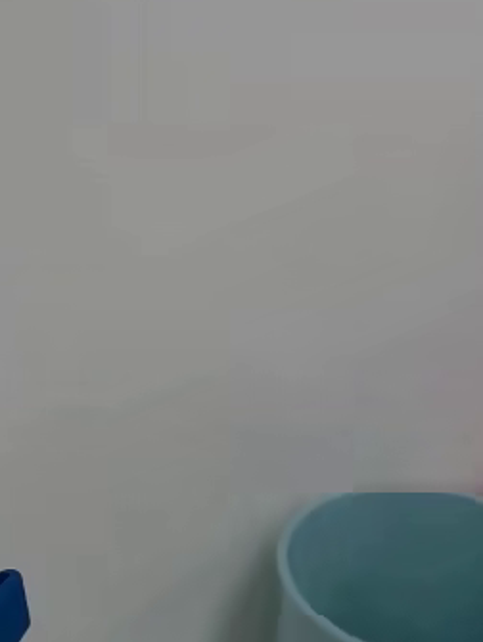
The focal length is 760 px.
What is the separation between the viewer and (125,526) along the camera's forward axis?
359mm

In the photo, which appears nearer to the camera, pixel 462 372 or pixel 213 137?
pixel 213 137

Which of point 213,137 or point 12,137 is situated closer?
point 12,137

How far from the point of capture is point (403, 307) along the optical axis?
403 mm

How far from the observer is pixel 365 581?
414 millimetres

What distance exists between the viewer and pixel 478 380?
0.443 meters

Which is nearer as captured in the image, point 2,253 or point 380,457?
point 2,253

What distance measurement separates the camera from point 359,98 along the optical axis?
14.23 inches

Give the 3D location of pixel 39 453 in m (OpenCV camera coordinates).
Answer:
(-0.087, 0.058, 0.332)

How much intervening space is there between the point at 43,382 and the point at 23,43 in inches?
5.21

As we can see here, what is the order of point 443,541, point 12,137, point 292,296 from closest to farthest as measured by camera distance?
point 12,137, point 292,296, point 443,541

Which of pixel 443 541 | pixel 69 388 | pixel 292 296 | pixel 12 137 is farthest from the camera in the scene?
pixel 443 541

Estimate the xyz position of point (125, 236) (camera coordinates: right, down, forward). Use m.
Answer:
(-0.048, -0.035, 0.327)

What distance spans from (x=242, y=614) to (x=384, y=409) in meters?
0.137

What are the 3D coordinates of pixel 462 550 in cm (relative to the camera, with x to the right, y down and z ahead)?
(12.6, 13.1, 41.1)

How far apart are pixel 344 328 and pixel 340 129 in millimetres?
99

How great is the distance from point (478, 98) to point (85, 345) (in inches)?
9.36

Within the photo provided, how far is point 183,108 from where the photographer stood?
32.5cm

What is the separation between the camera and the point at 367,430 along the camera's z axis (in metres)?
0.412

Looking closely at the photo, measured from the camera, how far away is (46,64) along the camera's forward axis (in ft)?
0.978

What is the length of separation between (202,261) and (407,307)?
0.124 meters

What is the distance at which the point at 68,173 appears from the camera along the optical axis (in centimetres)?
31.1

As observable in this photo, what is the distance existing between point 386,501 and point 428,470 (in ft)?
0.143
